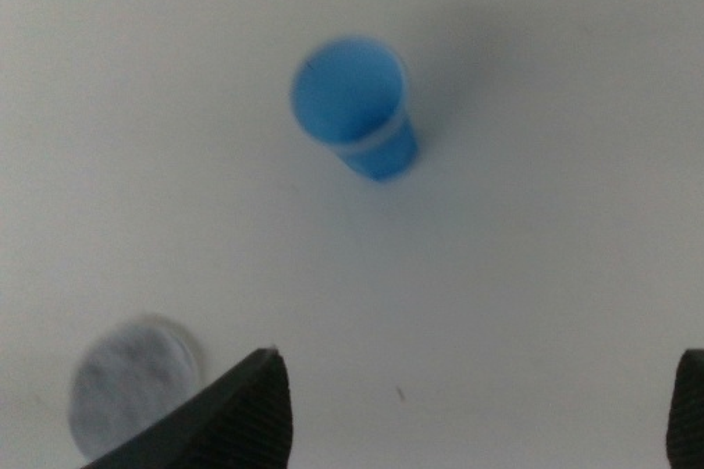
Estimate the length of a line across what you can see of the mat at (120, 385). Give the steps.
Real span ≈ 8.8 cm
Edge pixels: (69, 420), (184, 343)
Apparent span = √((184 − 69)² + (420 − 343)²) = 138 px
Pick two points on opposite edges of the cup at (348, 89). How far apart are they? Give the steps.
Real span ≈ 8.2 cm
Edge pixels: (340, 39), (362, 174)
Apparent span = √((362 − 340)² + (174 − 39)²) = 137 px
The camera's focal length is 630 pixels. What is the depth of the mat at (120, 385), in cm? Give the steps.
Depth = focal length × real span / apparent span = 630 × 8.8 / 138 = 40.2 cm
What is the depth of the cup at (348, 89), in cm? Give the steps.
Depth = focal length × real span / apparent span = 630 × 8.2 / 137 = 37.7 cm
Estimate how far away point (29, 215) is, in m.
0.455
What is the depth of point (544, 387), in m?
0.366
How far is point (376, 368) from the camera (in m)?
0.384
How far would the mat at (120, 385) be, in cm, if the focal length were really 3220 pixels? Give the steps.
Depth = focal length × real span / apparent span = 3220 × 8.8 / 138 = 205.3 cm
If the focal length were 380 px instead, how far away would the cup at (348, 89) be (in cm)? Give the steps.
Depth = focal length × real span / apparent span = 380 × 8.2 / 137 = 22.7 cm
